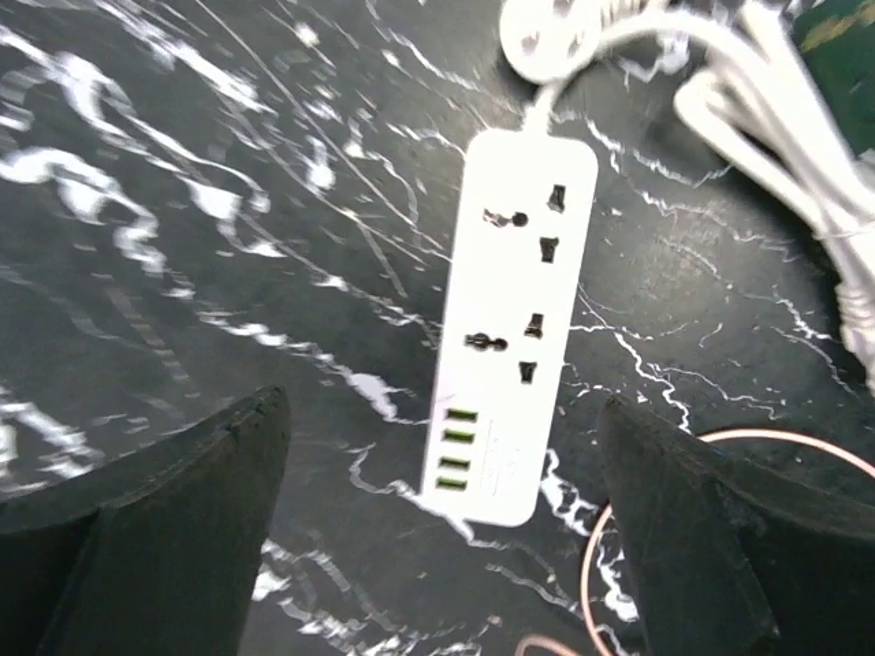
Q1. Where's the white power strip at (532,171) relative to the claw, left or right?
A1. right

Q2. How far away along the pointing direction is the white power strip from the gripper fingertips in inches?
A2. 4.1

